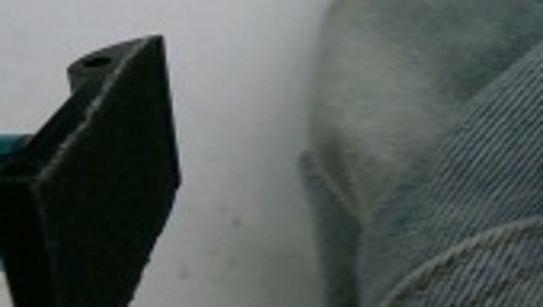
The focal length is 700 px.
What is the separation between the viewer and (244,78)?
21.7 cm

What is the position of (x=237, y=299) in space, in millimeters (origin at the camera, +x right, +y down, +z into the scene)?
(-8, 37, 184)

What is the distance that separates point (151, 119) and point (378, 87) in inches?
2.15

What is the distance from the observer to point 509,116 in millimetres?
106

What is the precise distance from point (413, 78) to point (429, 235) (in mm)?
46

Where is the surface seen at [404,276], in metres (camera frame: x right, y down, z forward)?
(0.021, 0.019, 0.106)

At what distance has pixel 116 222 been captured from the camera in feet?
0.31

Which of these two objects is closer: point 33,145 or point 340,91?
point 33,145

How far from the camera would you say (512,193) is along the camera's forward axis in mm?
103

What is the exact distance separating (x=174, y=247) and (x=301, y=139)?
47 mm

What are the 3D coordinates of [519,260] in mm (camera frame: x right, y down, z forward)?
(36, 16, 98)

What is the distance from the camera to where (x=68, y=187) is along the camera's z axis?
0.271ft

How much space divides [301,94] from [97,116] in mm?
127

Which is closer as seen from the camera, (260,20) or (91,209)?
(91,209)

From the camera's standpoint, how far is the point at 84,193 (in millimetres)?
86

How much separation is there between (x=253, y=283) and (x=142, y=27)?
0.310ft

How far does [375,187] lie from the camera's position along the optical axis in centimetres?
12.5

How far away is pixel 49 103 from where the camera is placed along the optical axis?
218mm

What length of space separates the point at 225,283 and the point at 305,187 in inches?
1.29

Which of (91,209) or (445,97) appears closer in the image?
(91,209)

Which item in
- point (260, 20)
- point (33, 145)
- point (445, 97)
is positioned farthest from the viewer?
point (260, 20)

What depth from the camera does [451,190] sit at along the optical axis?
0.11 m

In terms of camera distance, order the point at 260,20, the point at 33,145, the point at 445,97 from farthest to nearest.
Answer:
the point at 260,20
the point at 445,97
the point at 33,145
